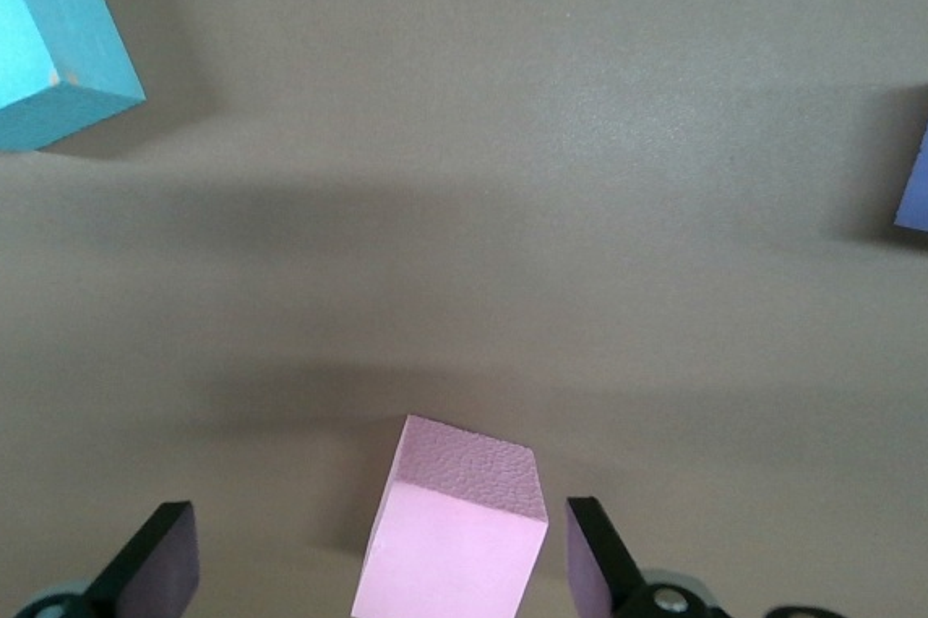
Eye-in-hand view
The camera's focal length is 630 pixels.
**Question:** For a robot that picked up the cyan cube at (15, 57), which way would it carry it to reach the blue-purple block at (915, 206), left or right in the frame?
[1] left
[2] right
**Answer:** 2

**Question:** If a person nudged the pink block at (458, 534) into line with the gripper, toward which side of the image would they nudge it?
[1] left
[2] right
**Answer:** 1

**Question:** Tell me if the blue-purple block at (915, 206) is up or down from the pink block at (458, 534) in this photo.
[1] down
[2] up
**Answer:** 2

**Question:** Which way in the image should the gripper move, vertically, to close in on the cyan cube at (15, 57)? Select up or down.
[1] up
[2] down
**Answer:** 1

